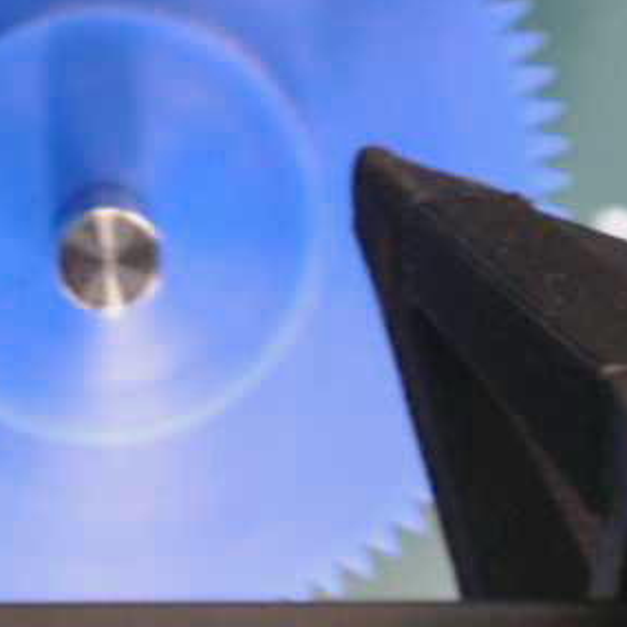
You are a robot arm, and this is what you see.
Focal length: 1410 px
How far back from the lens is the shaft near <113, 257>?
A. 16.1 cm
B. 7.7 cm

A. 16.1 cm

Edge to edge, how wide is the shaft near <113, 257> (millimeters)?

12 mm

